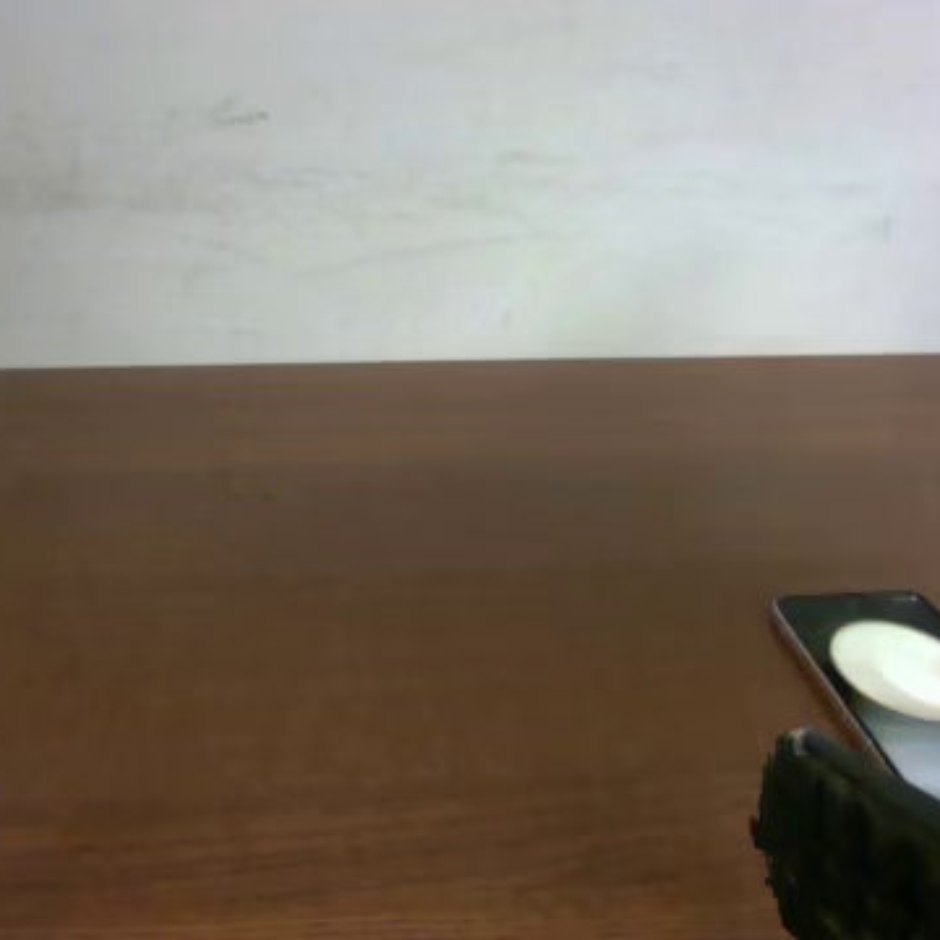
In gripper-forward terms, how far away is the phone from the tips? A rough figure will do. Answer in a sentence.
Answer: Depth-wise, along the approach, the phone lies in front of the fingers by 18 cm.
I need to center on the phone. Shift left or right? Answer in a sentence.
Answer: Horizontally, the phone is offset from the gripper to the right.
